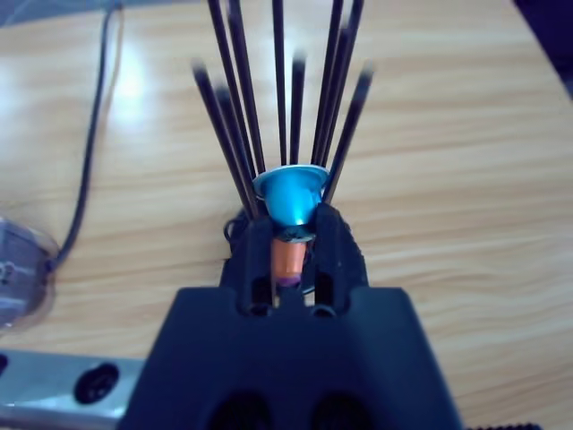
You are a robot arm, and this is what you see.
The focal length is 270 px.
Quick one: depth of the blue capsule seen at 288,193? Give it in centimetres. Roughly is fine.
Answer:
In this image, the depth of the blue capsule seen at 288,193 is roughly 10 centimetres.
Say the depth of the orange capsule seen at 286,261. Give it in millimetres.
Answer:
The orange capsule seen at 286,261 appears at a camera distance of 172 millimetres.
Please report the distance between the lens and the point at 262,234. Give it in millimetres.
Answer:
From where the picture was taken, the point at 262,234 is about 88 millimetres away.
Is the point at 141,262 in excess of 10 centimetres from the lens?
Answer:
yes
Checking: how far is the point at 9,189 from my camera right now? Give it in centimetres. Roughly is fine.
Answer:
The z-distance from the camera to the point at 9,189 is 27 centimetres.
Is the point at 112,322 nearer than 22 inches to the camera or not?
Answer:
yes
